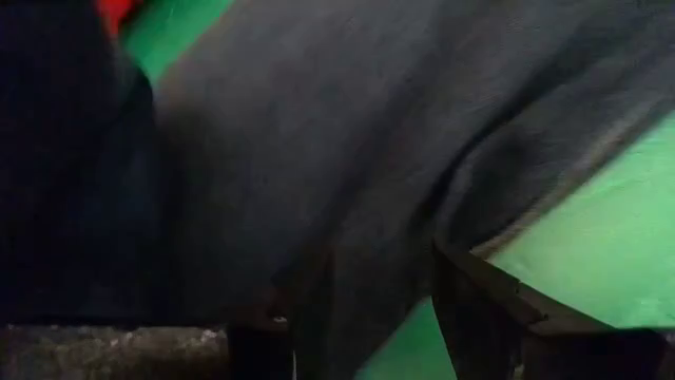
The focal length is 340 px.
[request] Could you estimate how far the spot at pixel column 603, row 171 is from the camera? A rough figure will do. Don't use digits.
[reply] Twelve centimetres
[request] Could you estimate how far the spot at pixel column 169, row 229 is from the camera? A rough figure will do. Don't use digits.
[reply] Seventeen centimetres
[request] Could you estimate how far the spot at pixel column 510, row 185 is from the camera? A rough figure will do. Don't use digits.
[reply] Thirteen centimetres
[request] Could you estimate how far the spot at pixel column 354, row 331 is from the camera? A rough figure will do. Don't use digits.
[reply] Fourteen centimetres
[request] Could you estimate how far the spot at pixel column 554, row 35 is from the camera? A rough figure will do. Don't use digits.
[reply] Thirteen centimetres
[request] Could you estimate how far the spot at pixel column 375, row 300 is from the camera? A rough figure will do. Don't use digits.
[reply] Fourteen centimetres
